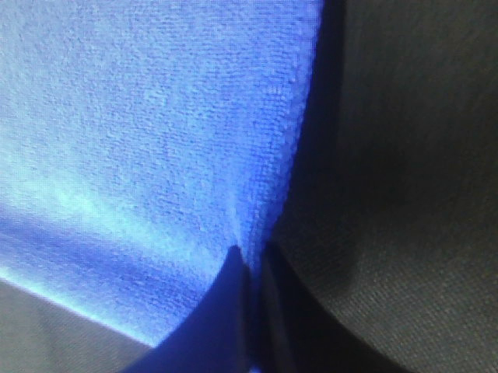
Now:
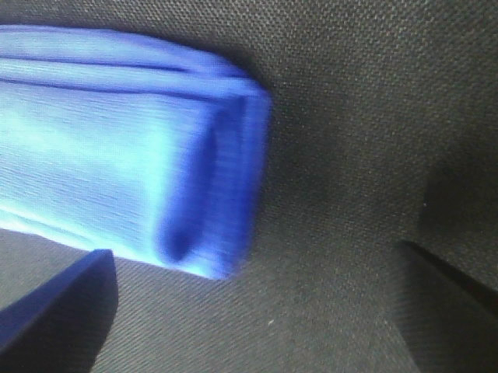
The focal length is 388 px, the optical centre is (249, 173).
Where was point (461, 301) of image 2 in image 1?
on the gripper
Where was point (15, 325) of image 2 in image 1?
on the gripper
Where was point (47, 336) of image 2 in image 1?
on the gripper
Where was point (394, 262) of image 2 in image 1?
on the gripper
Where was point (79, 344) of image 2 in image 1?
on the gripper
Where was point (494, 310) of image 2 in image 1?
on the gripper
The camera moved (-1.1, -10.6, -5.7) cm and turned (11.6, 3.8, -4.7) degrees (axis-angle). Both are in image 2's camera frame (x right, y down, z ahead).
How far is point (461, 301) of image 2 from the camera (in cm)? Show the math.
Same point in image 1: it moves with the camera, so can't triangulate
Estimated depth: about 8.4 cm
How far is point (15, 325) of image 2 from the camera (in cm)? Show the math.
Same point in image 1: it moves with the camera, so can't triangulate
Estimated depth: about 7.7 cm
